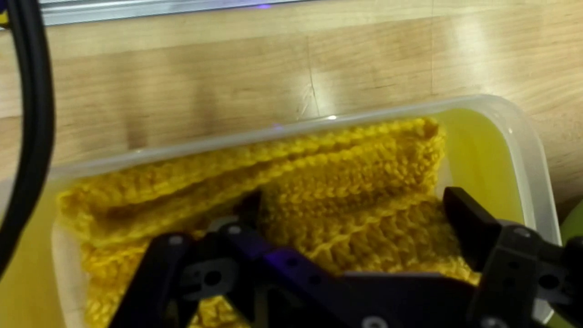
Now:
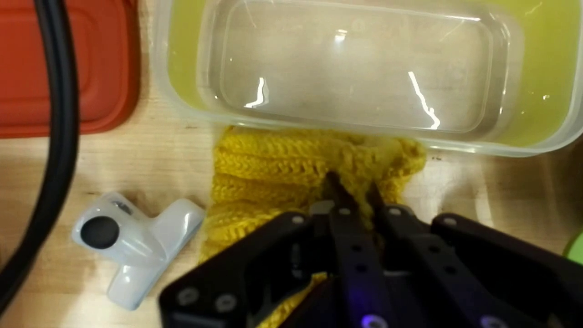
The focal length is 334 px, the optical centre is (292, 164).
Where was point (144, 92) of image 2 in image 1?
out of view
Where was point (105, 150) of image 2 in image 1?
out of view
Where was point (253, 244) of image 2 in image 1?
on the gripper
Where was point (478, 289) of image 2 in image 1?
on the gripper
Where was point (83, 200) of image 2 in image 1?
out of view
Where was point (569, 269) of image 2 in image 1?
on the gripper
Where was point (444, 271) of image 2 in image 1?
on the gripper
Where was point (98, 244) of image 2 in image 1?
out of view
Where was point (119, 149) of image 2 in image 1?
out of view
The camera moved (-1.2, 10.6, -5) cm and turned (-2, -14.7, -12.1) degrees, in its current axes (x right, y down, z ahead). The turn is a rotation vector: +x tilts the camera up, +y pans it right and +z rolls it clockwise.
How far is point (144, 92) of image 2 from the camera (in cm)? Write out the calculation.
Same point in image 1: out of view, so can't triangulate
Depth: about 25.7 cm
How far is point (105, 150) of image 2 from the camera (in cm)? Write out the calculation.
Same point in image 1: out of view, so can't triangulate
Depth: about 26.0 cm
